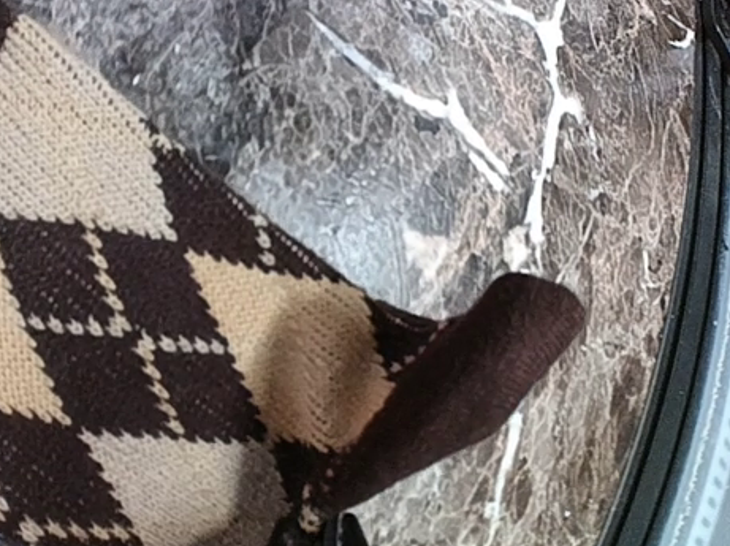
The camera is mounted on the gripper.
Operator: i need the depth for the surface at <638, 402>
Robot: 7.5 inches.
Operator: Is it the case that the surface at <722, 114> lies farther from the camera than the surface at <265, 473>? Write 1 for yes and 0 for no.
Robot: 1
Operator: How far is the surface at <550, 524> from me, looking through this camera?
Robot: 6.2 inches.
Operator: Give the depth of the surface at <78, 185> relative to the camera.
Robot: 3.1 inches.
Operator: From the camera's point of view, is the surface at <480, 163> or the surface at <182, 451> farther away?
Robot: The surface at <480, 163>.
